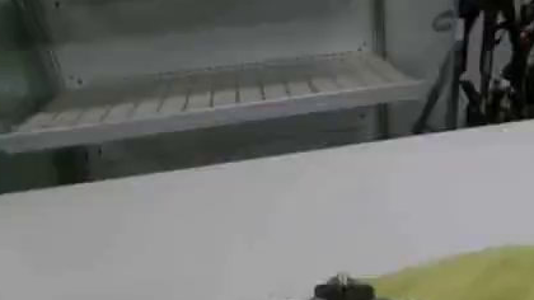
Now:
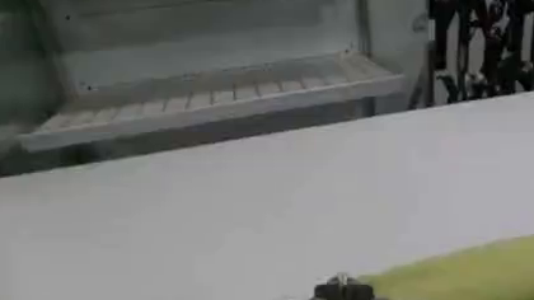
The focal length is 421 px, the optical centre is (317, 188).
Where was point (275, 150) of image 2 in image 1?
[281, 176]
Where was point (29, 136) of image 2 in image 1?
[7, 137]
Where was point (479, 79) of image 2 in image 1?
[504, 85]
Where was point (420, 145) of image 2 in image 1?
[460, 178]
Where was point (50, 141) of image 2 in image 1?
[31, 143]
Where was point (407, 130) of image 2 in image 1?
[442, 155]
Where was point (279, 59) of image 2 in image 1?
[286, 56]
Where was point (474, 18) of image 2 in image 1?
[502, 19]
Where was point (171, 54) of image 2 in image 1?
[169, 47]
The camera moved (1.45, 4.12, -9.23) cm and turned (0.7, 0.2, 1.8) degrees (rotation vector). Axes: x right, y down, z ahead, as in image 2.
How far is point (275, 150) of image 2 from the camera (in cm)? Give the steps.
Same point in image 1: (281, 176)
Lens distortion: small
With the camera's turn undone = (281, 176) rotated by (-0.7, -0.2, -1.8) degrees = (279, 182)
Disparity in y = 182 − 150 = 32 px
Pixels from centre = 182 − 188 = -6 px
Depth = (focal length × move down − pixels from centre × move ahead) / disparity = (421 × 4.12 − (-6) × (-9.23)) / 32 = (1734.52 − 55.38) / 32 = 1679.14 / 32 = 52.5 cm
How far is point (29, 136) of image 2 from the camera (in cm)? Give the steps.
Same point in image 1: (7, 137)
Lens distortion: small
With the camera's turn undone = (7, 137) rotated by (-0.7, -0.2, -1.8) degrees = (4, 152)
Disparity in x = 4 − 29 = -25 px
Pixels from centre = 4 − 317 = -313 px
Depth = (focal length × move right − pixels from centre × move ahead) / disparity = (421 × 1.45 − (-313) × (-9.23)) / (-25) = (610.45 − 2888.99) / (-25) = -2278.54 / (-25) = 91.1 cm
